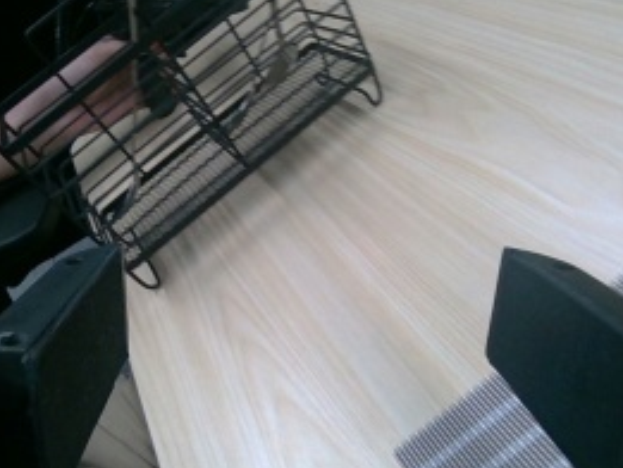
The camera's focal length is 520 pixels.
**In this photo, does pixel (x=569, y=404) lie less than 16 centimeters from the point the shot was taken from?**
yes

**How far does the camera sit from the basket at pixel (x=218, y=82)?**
It's about 49 centimeters away.

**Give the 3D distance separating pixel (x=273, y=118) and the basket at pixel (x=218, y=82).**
Estimated: 15 centimeters.

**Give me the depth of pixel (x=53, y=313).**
I'd estimate 7 centimeters.

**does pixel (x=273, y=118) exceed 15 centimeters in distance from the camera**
yes

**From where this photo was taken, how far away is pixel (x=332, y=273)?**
I'd say 28 centimeters.

